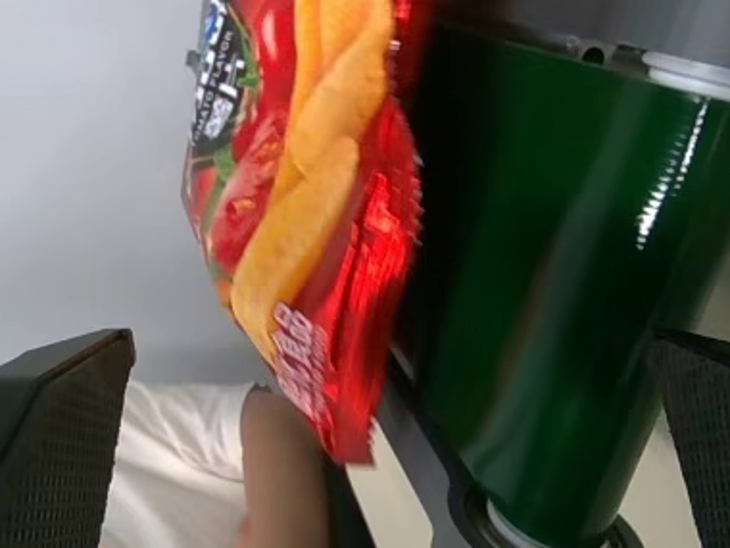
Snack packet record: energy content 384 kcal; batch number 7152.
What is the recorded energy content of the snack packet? 384 kcal
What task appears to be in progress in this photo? Picking up a packaged snack by a conveyor
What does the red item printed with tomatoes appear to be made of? Shiny, flexible plastic or foil film
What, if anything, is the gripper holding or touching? Nothing visible; its jaws are open
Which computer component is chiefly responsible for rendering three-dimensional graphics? The graphics processing unit (GPU)
How far are the surface at 542,495 and the bag at 300,152 from each other, in cm? Number only. 7.3
